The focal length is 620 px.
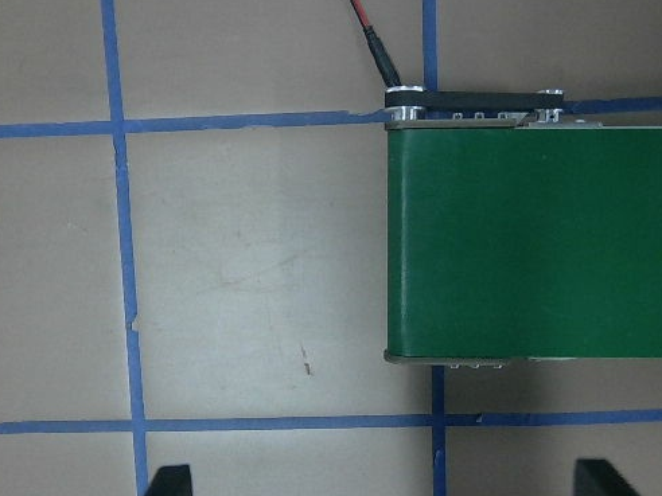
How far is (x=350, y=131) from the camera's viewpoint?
0.471 meters

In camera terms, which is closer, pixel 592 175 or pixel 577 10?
pixel 592 175

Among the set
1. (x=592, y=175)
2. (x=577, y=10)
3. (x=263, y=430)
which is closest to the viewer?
(x=592, y=175)

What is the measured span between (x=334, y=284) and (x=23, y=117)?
0.891 ft

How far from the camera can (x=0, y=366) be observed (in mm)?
503

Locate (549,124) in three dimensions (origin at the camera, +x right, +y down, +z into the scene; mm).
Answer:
(138, -78, 396)

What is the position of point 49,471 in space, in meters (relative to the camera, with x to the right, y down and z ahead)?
(-0.232, 0.184, 0.511)

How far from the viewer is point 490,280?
40.7 cm

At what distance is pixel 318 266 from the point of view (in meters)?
0.484

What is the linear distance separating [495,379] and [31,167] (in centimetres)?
39.8

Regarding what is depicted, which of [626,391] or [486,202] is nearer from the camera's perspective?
[486,202]

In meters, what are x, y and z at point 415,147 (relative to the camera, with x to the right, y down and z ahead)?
(0.054, -0.064, 0.399)

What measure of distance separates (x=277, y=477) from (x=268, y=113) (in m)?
0.290

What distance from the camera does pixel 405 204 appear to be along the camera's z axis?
404 mm

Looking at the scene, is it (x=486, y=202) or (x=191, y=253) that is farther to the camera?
(x=191, y=253)

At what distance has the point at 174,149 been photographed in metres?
0.478

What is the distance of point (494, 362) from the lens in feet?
1.350

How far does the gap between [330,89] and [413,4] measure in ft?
0.282

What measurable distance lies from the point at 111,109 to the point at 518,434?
0.405 meters

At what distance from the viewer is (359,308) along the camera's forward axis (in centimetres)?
48.6

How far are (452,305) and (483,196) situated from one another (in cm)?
7.4

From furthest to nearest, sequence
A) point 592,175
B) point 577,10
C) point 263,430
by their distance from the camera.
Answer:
point 263,430 > point 577,10 > point 592,175

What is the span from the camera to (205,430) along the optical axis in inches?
19.77
